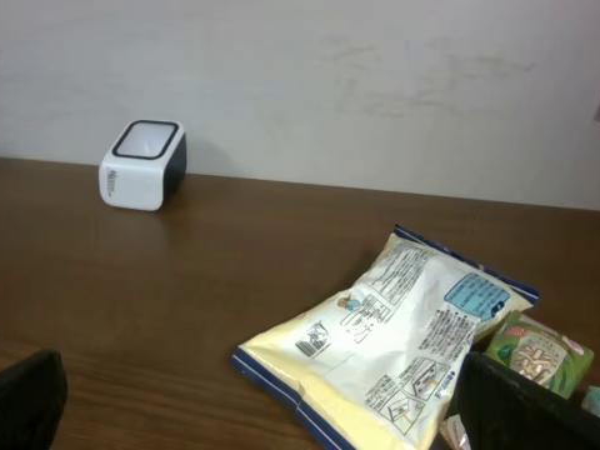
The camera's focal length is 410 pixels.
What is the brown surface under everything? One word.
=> Table
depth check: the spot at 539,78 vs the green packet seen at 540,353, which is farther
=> The spot at 539,78
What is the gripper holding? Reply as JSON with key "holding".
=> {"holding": null}
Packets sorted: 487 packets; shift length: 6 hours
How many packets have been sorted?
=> 487 packets
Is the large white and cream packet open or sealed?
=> It looks sealed
